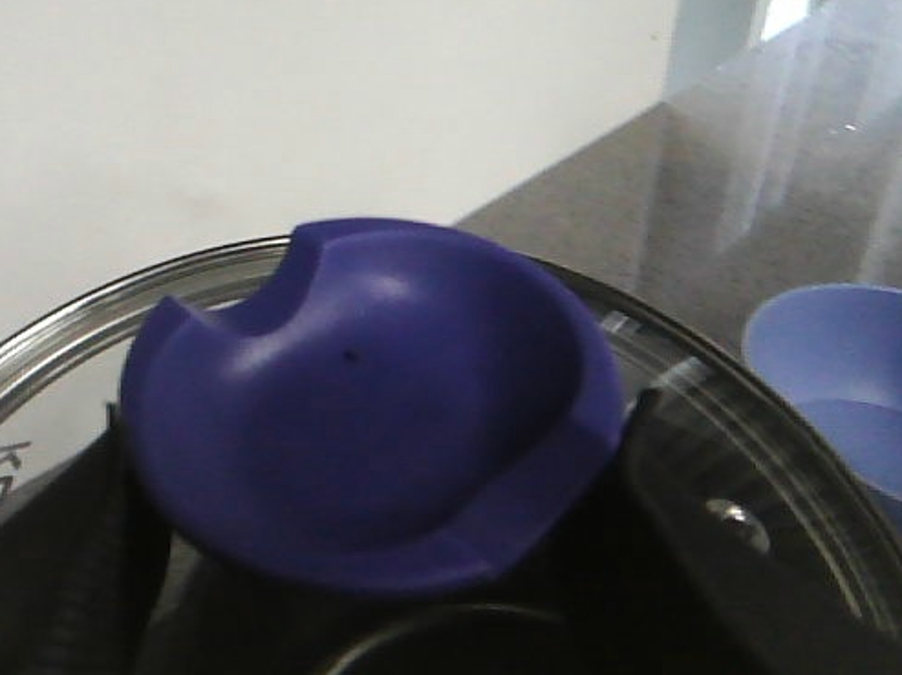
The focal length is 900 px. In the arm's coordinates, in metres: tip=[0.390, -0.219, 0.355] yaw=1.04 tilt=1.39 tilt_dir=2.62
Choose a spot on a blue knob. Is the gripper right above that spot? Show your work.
Blue knob: at (370, 405)
Going straight down, the gripper lands at: (367, 470)
Offset right in the picture ≈ 0.001 m
Offset up in the picture ≈ 0.010 m
Picture right, in the arm's axes = (cos(yaw), sin(yaw)) = (cos(1.04), sin(1.04)) = (0.506, 0.862)
Picture up, in the arm's axes = (-sin(yaw), cos(yaw)) = (-0.862, 0.506)
Move = offset right * picture right + offset up * picture up = 0.001 * (0.506, 0.862) + 0.010 * (-0.862, 0.506) = (-0.008, 0.006) m
Goal = tip + move = (0.390, -0.219) + (-0.008, 0.006) = (0.382, -0.213) m
Length of the move = sqrt((-0.008)^2 + 0.006^2) = 0.010 m
Lined up (within 0.02 m)? 0.010 < 0.02, so yes
